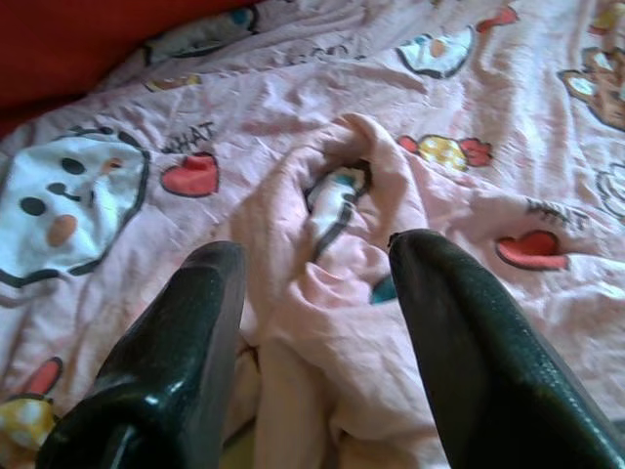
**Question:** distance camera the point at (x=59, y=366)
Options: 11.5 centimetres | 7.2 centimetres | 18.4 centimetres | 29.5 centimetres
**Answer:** 29.5 centimetres

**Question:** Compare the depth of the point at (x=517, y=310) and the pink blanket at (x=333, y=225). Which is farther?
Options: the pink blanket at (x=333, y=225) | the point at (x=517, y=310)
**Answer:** the pink blanket at (x=333, y=225)

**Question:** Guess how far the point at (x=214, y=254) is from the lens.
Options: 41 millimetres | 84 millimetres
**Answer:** 84 millimetres

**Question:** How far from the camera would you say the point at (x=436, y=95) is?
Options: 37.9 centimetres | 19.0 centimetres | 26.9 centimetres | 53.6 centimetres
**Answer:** 53.6 centimetres

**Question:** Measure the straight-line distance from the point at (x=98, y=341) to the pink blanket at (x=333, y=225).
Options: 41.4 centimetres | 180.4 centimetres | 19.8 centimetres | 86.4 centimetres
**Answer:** 19.8 centimetres

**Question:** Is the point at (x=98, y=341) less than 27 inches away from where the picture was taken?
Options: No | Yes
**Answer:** Yes

